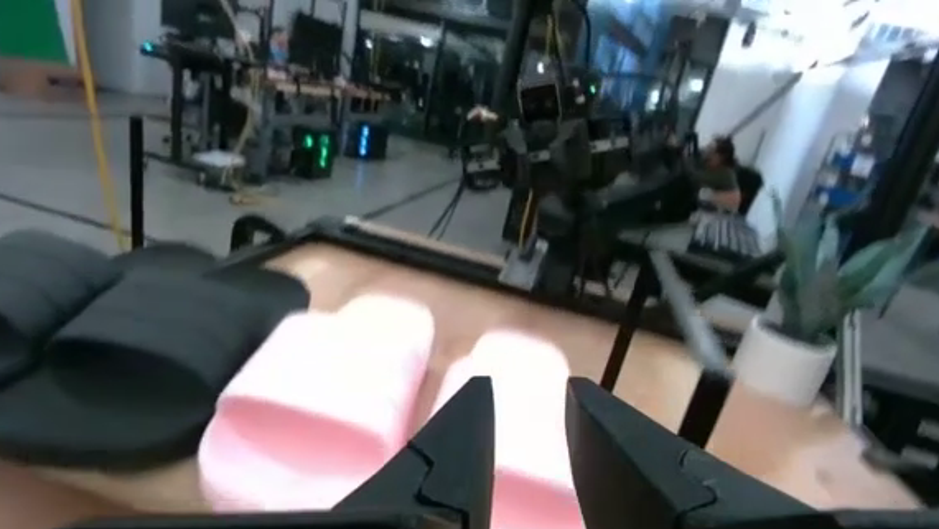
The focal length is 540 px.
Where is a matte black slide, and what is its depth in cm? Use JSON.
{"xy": [107, 411], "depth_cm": 27.4}
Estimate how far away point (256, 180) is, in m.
3.561
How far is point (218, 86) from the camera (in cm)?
351.1
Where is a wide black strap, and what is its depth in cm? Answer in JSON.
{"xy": [32, 277], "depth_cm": 28.8}
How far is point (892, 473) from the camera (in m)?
0.510
